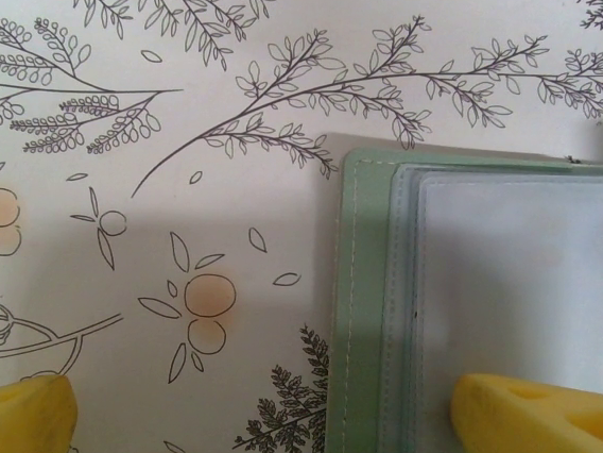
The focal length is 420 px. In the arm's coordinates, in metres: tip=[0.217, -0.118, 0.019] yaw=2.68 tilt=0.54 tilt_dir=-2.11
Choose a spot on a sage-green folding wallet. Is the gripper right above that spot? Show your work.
Sage-green folding wallet: pixel (375, 451)
Spot straight below the gripper: (277, 382)
Offset right in the image ≈ 0.024 m
Offset up in the image ≈ -0.016 m
Image right, in the arm's axes = (cos(yaw), sin(yaw)) = (cos(2.68), sin(2.68)) = (-0.895, 0.445)
Image up, in the arm's axes = (-sin(yaw), cos(yaw)) = (-0.445, -0.895)
Move = offset right × image right + offset up × image up = 0.024 × (-0.895, 0.445) + (-0.016) × (-0.445, -0.895) = (-0.014, 0.025) m
Goal = tip + move = (0.217, -0.118) + (-0.014, 0.025) = (0.203, -0.093) m
Distance to move = √((-0.014)² + 0.025²) = 0.029 m
Lined up (within 0.02 m)? 0.029 ≥ 0.02, so no
